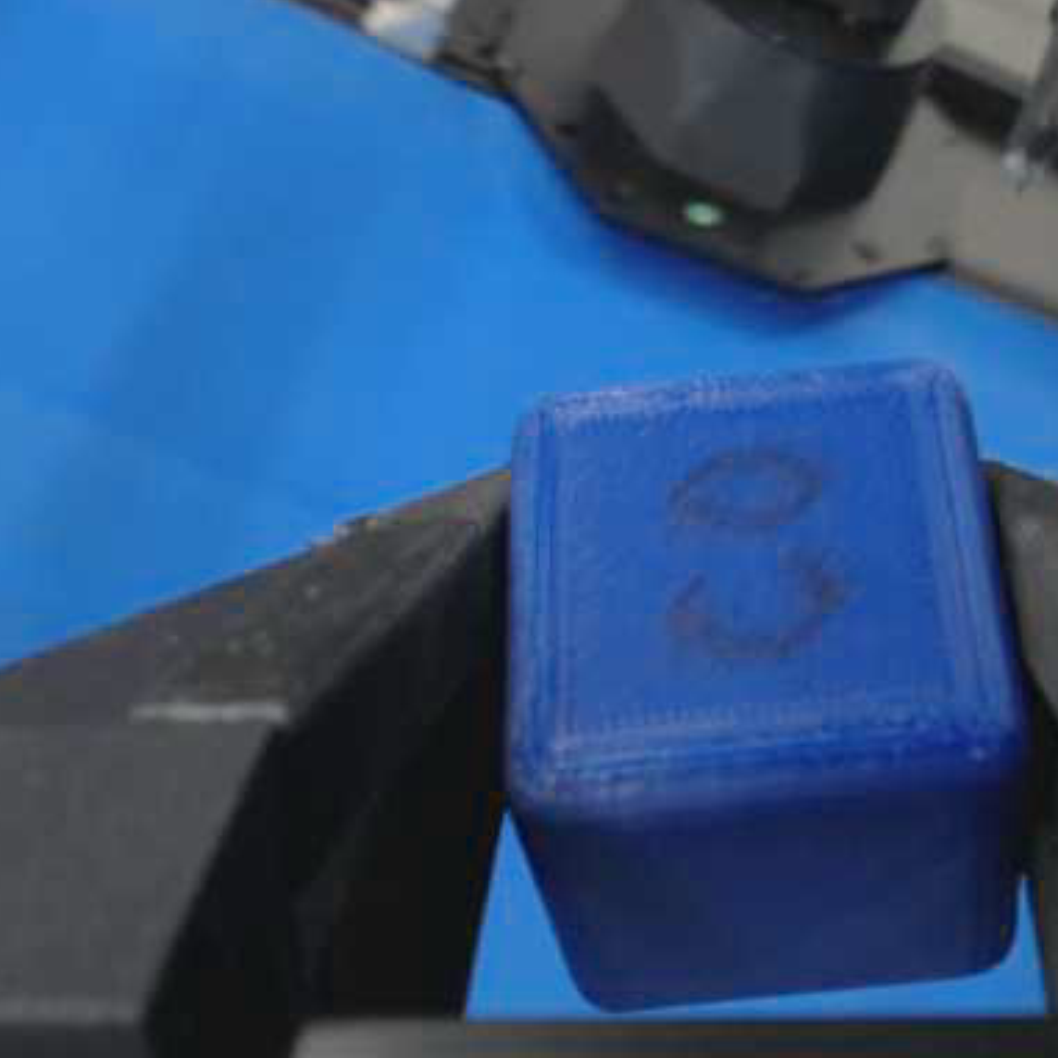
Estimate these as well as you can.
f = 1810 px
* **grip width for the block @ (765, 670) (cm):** 3.4
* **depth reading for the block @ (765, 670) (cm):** 12.0
